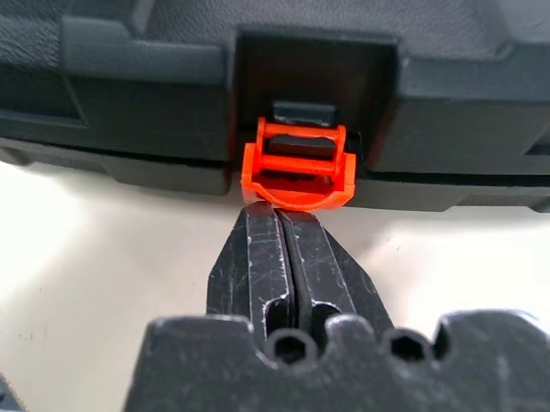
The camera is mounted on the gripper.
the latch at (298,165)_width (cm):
2.9
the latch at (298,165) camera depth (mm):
98
